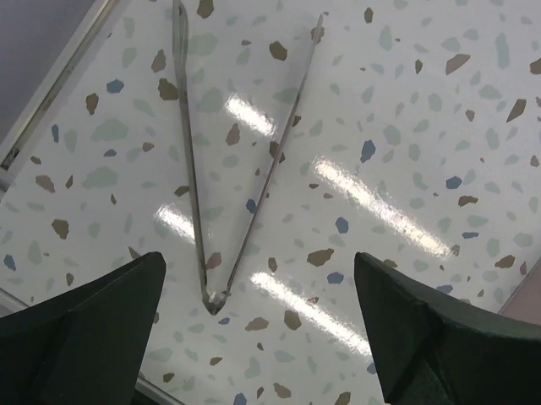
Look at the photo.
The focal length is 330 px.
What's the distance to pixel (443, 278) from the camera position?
Its depth is about 0.32 meters.
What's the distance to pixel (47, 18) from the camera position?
Its depth is about 0.30 meters.
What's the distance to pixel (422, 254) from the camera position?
Its depth is about 0.32 meters.
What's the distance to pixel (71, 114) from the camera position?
Its depth is about 0.30 meters.
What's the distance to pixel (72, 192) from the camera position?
Its depth is about 0.30 meters.
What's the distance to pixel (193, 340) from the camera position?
Its depth is about 0.32 meters.
